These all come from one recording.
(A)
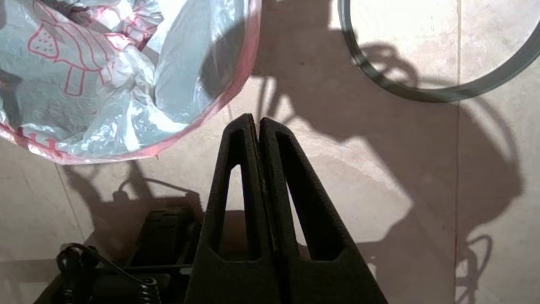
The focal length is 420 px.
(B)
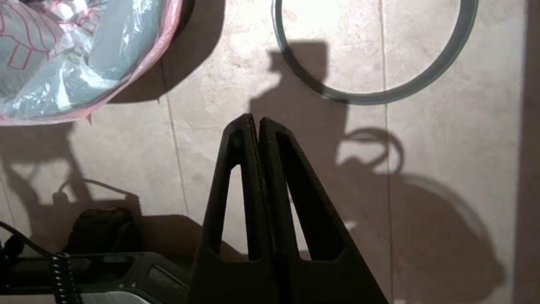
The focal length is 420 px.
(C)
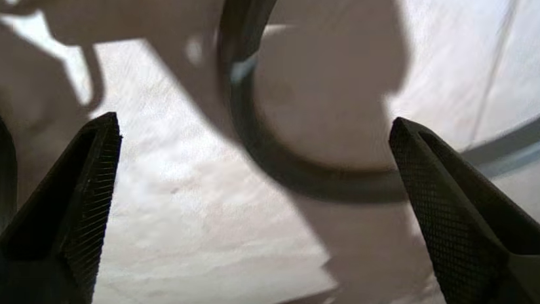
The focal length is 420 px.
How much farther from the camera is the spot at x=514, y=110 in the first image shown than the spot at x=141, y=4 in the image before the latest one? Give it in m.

0.263

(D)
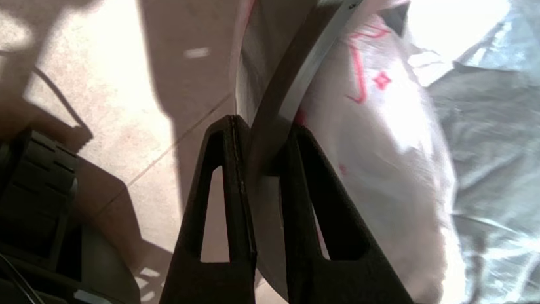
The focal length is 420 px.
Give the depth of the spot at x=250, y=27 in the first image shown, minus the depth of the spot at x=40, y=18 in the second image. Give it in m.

-0.127

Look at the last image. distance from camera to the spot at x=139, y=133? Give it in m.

0.453

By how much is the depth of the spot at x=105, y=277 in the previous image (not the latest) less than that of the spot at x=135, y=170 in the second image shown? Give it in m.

0.312

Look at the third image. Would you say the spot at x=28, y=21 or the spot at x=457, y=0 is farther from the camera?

spot at x=457, y=0

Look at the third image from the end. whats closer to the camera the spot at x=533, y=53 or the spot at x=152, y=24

spot at x=152, y=24

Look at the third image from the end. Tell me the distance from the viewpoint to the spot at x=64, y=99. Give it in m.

0.344

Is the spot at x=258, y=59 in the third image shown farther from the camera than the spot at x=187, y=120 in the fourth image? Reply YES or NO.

NO

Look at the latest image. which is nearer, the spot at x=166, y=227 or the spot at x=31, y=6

spot at x=31, y=6

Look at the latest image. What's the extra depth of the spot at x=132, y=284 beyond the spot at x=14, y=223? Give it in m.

0.200

